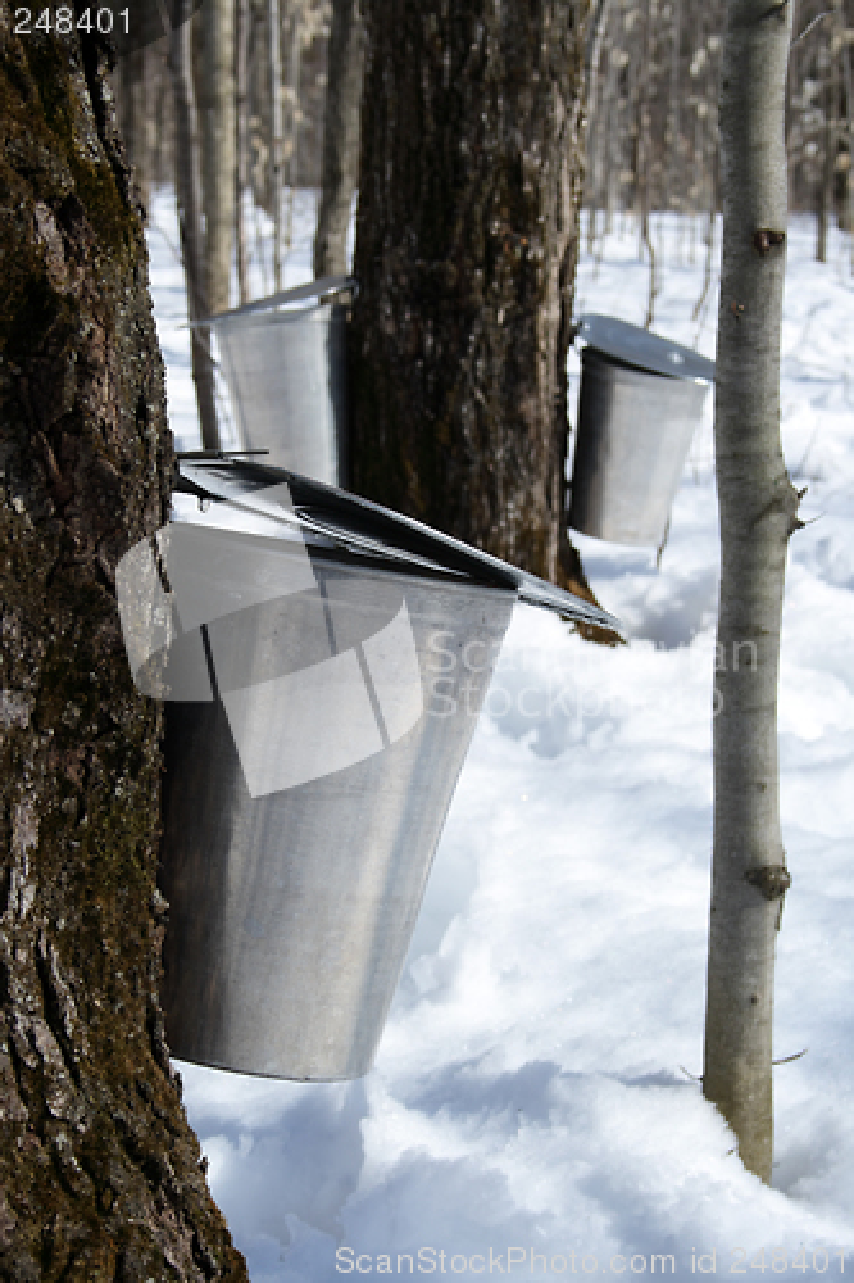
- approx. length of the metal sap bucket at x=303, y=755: 12.2 inches
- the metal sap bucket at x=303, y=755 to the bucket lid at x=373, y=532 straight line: 4.8 inches
